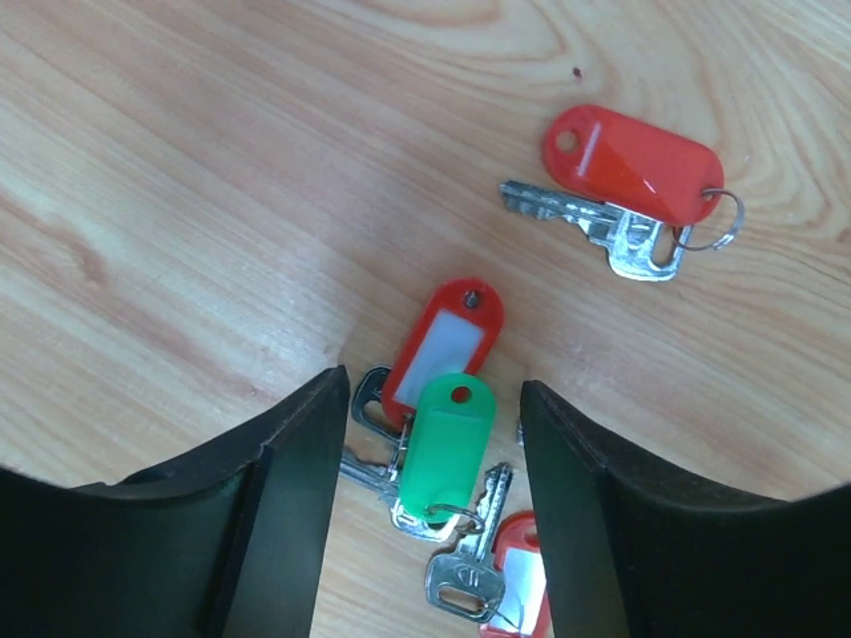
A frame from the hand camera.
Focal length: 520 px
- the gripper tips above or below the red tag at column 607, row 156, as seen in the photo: below
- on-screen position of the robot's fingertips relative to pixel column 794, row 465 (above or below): above
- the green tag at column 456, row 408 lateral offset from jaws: 0.7 centimetres right
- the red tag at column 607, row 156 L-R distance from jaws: 4.5 centimetres right
